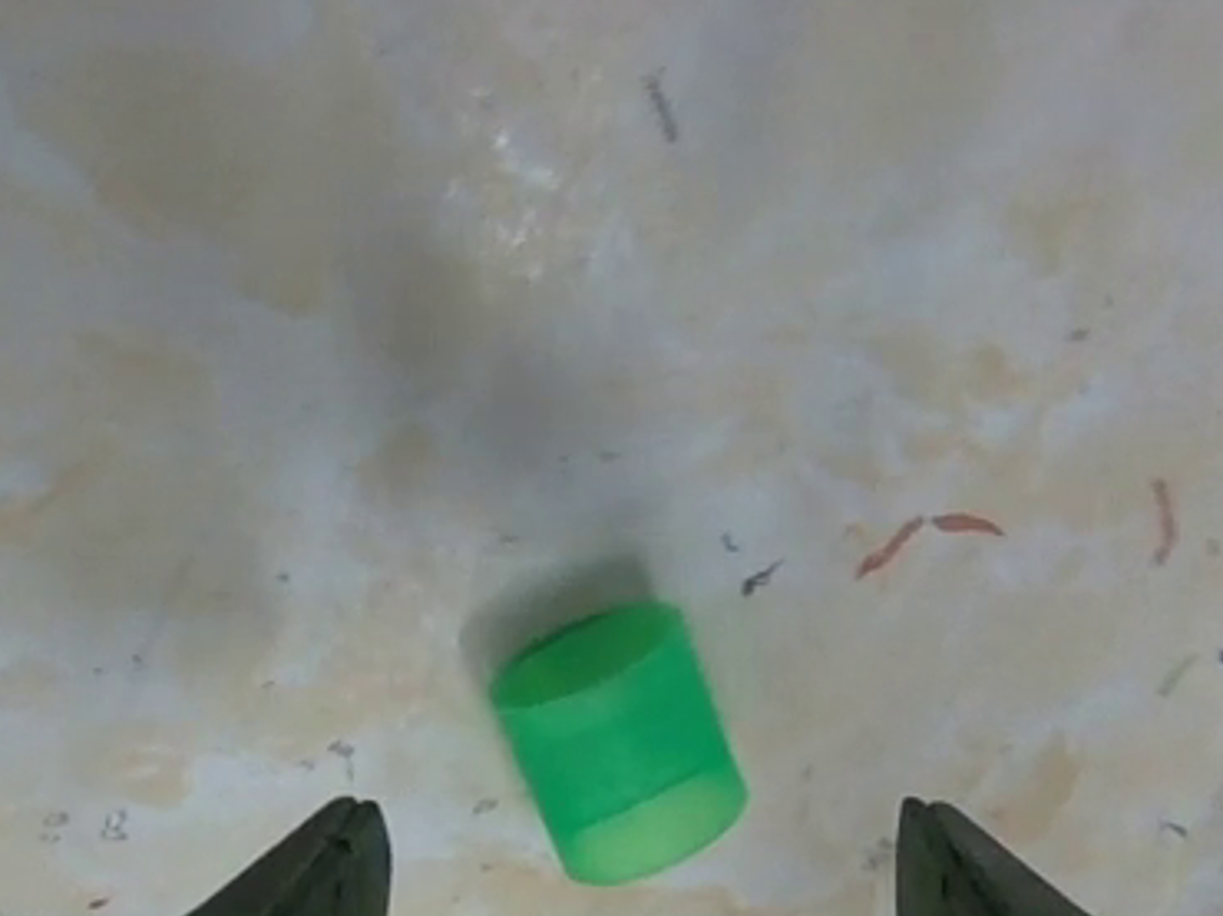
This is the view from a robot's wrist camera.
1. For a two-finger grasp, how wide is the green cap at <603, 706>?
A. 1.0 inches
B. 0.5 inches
A
